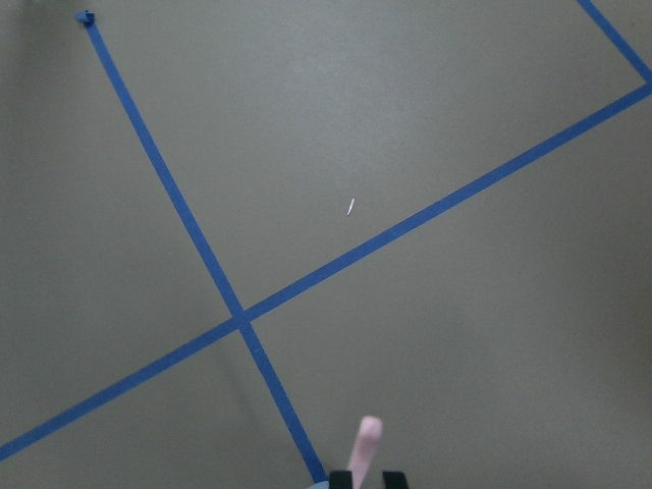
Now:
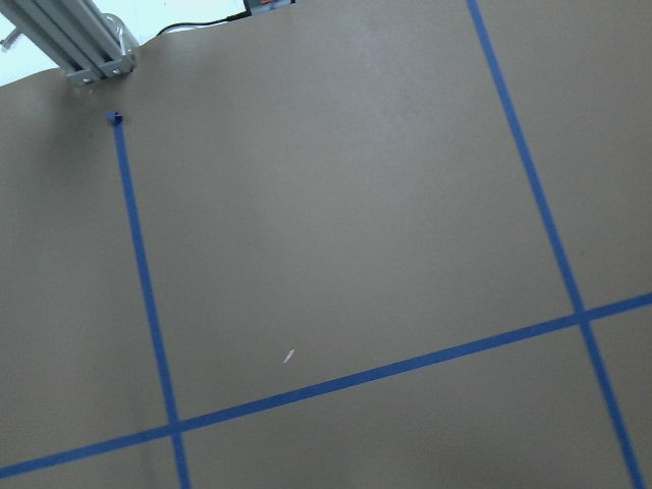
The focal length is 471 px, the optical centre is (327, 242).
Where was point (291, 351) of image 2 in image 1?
[352, 201]
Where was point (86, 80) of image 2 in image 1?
out of view
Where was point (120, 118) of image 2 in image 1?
[92, 16]
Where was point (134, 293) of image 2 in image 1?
[155, 189]
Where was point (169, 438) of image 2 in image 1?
[238, 332]
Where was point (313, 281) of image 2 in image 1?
[354, 123]
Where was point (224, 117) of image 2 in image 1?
out of view
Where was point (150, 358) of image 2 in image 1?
[191, 252]
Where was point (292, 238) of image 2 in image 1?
[318, 87]
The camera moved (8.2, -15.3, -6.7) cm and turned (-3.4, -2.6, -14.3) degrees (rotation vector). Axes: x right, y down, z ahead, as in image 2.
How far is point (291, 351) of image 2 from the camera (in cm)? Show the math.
Match in image 1: (352, 201)
Lens distortion: small
Corrected for the turn = (352, 201) rotated by (3.4, 2.6, 14.3) degrees = (386, 183)
Shift in y = 183 - 351 = -168 px
Pixels from centre = 183 - 242 = -59 px
Depth = (focal length · move down - pixels from centre · move ahead) / shift = (471 · (-15.3) - (-59) · (-6.7)) / (-168) = (-7206.3 - 395.3) / (-168) = -7601.6 / (-168) = 45.2 cm
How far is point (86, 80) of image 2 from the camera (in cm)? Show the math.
Match in image 1: out of view, so can't triangulate
Estimated depth ≈ 50.4 cm
